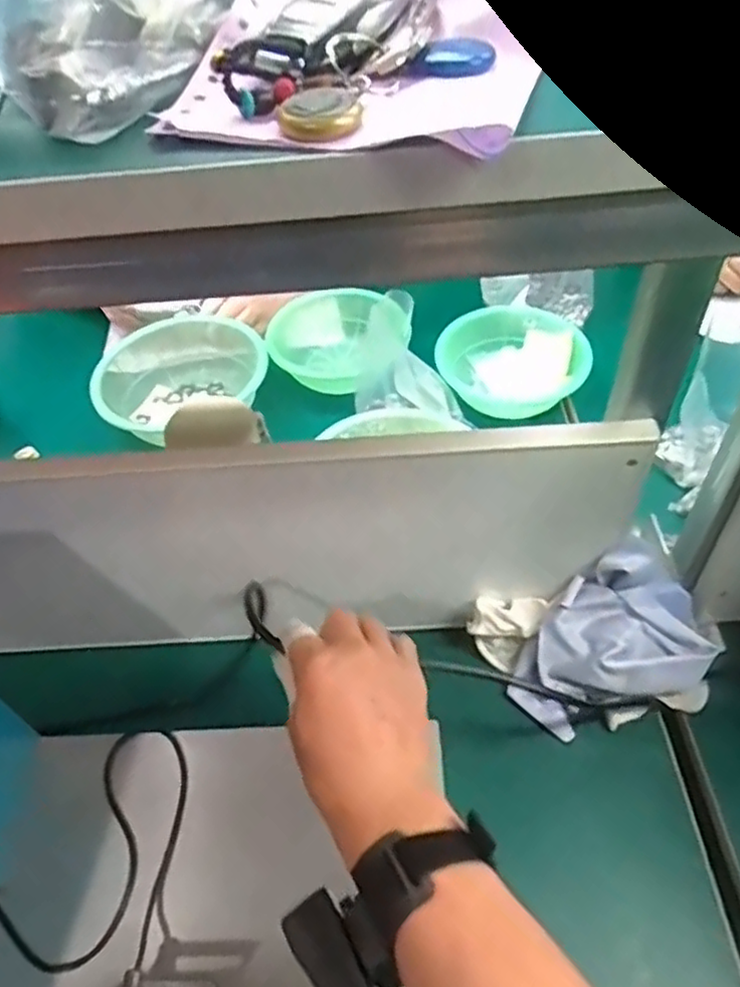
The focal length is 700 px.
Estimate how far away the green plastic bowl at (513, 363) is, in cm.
79.7
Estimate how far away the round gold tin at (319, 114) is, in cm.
22.4
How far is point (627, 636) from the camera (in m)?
0.490
